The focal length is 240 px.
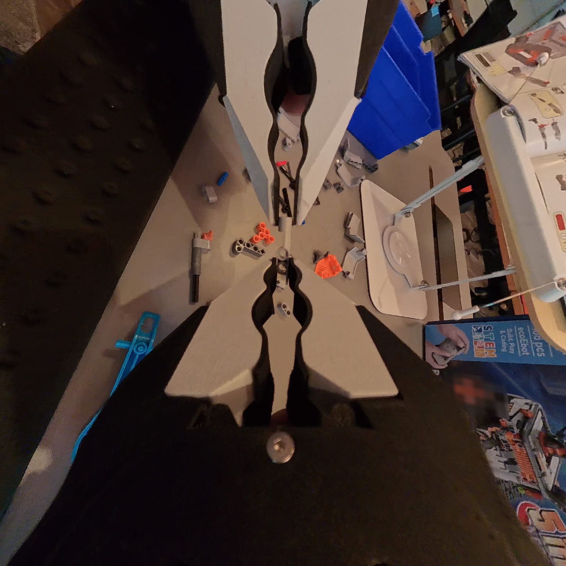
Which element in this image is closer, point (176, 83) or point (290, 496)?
point (290, 496)

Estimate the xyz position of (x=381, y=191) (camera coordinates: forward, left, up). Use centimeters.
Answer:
(41.9, -17.3, 16.2)

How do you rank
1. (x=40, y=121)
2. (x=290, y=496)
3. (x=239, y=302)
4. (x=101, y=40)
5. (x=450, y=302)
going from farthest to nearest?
(x=450, y=302) → (x=101, y=40) → (x=40, y=121) → (x=239, y=302) → (x=290, y=496)

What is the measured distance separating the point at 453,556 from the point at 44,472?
0.628 ft

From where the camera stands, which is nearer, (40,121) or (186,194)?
(40,121)

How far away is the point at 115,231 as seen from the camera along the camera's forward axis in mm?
157

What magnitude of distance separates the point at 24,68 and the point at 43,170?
0.07 m

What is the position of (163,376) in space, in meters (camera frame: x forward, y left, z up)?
(0.067, 0.034, -0.027)

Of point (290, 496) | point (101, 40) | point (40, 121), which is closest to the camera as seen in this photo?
point (290, 496)

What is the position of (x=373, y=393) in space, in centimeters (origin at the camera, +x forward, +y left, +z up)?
(6.4, -2.4, -3.0)

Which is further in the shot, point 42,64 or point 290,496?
point 42,64

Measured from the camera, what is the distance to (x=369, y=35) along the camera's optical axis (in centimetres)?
10.4

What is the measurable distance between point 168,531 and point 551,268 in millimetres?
337

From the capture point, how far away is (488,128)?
272 millimetres

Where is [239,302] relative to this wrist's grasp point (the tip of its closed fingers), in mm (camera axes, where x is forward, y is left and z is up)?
(-57, 18, -23)

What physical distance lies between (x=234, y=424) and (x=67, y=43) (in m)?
0.26

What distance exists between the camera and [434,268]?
0.49 m

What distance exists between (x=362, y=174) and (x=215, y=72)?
0.35 metres

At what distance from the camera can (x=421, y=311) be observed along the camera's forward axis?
41.2 cm

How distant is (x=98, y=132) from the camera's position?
0.16m

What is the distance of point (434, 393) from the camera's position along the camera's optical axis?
6.4cm

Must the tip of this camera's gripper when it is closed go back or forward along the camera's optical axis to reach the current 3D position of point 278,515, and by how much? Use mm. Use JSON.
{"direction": "back", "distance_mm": 112}

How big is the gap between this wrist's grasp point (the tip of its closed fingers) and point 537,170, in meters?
0.29

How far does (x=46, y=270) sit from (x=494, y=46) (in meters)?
0.52

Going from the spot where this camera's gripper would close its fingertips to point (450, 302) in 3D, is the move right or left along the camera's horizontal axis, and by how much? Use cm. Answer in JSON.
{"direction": "right", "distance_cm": 35.4}

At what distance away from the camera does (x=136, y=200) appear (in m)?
0.17

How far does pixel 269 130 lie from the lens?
0.12 meters
